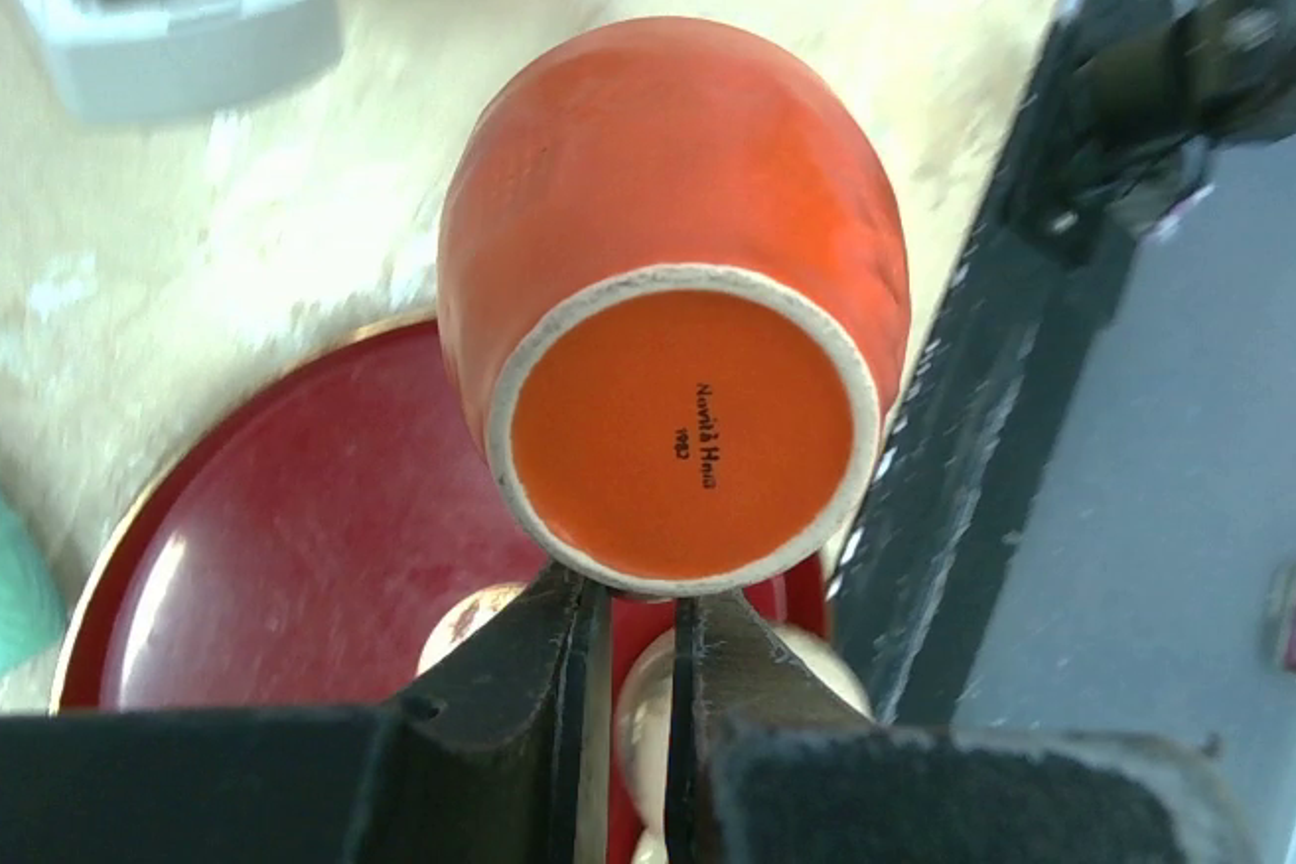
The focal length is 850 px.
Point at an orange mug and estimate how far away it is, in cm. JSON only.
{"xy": [671, 251], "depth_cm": 6.7}
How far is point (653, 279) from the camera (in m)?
0.066
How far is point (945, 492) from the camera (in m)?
0.462
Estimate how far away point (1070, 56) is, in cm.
49.1
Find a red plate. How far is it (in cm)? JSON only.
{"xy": [294, 557], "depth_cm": 31.1}
